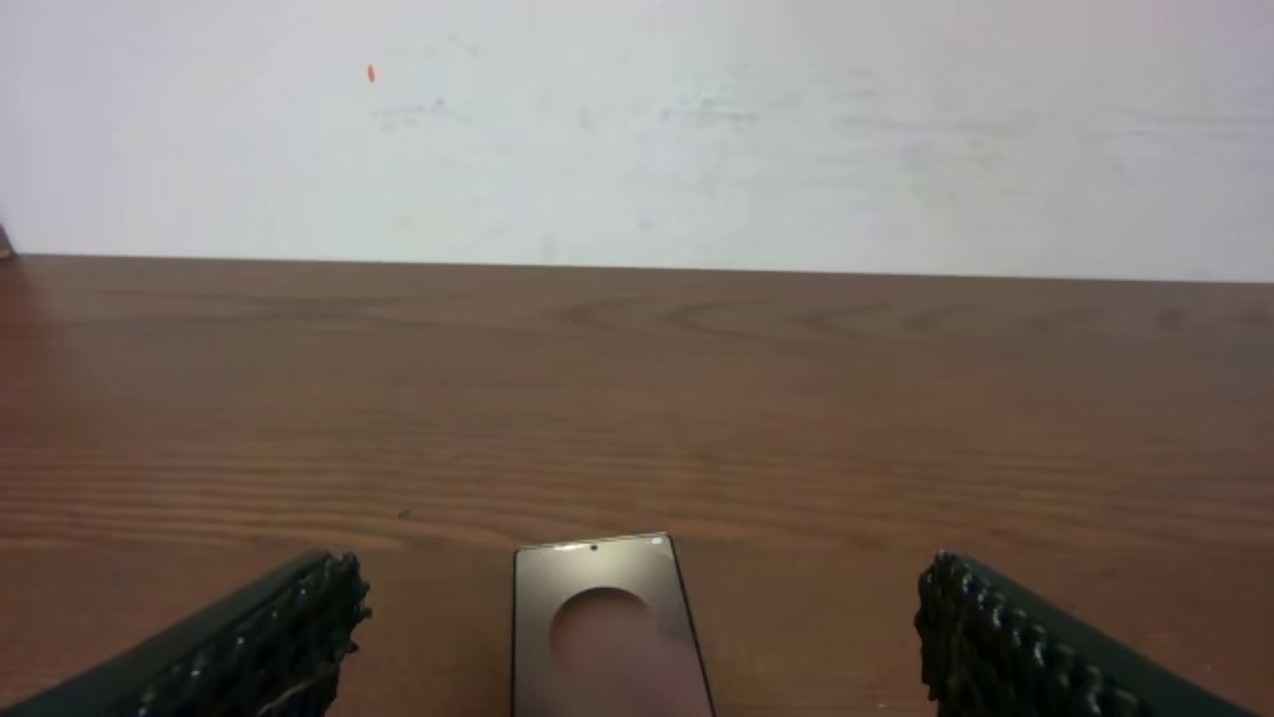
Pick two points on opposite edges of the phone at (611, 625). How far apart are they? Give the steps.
True size ≈ 7.6 cm
Edge pixels: (514, 625), (691, 625)
Size in the image = 691 − 514 = 177 px
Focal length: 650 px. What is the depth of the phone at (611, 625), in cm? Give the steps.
Distance from the camera = focal length × true size ÷ size in the image = 650 × 7.6 ÷ 177 = 27.9 cm
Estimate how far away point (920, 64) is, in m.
0.55
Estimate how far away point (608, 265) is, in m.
0.62
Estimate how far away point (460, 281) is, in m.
0.57
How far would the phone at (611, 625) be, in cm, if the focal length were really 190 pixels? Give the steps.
Distance from the camera = focal length × true size ÷ size in the image = 190 × 7.6 ÷ 177 = 8.2 cm
